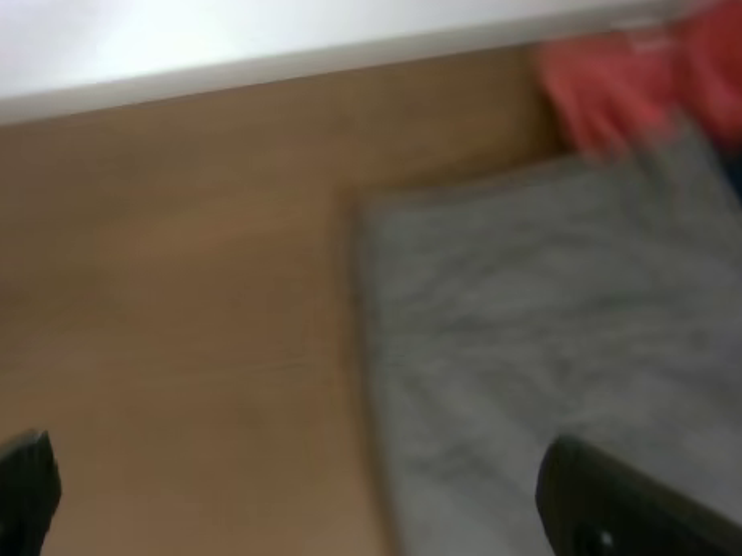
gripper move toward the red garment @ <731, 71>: 30.7 cm to the right; 4.6 cm up; 32.3 cm forward.
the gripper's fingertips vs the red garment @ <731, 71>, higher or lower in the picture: Lower.
